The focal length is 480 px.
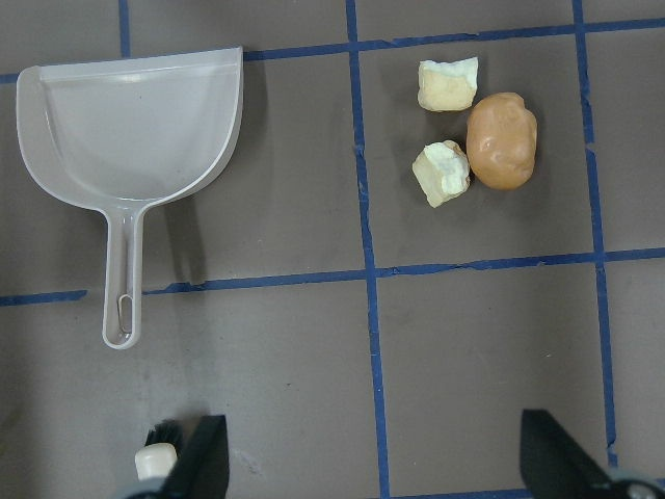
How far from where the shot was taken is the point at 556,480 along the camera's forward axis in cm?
12.2

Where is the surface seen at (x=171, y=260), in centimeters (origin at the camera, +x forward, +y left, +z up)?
(51.0, 17.7, -1.5)

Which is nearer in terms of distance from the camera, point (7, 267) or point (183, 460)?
point (183, 460)

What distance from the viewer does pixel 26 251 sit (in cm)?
51.4

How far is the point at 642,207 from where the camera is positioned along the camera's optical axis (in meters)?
0.498

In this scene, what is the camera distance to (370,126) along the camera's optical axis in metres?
0.505

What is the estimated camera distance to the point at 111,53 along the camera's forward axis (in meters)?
0.512

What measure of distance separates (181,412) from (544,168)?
46.0cm

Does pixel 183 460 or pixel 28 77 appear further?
pixel 28 77

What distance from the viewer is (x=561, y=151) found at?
0.500 m

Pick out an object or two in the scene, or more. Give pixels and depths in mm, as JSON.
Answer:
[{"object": "white dustpan", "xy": [129, 125], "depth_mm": 509}]

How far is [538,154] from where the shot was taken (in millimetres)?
501

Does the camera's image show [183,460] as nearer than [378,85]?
Yes

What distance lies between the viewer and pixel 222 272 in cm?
50.8

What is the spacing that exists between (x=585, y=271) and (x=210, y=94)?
433mm

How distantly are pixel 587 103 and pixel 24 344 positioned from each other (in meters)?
0.649

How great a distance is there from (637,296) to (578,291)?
0.062 m

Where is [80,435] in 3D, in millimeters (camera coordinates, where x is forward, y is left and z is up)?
(510, 275, -202)
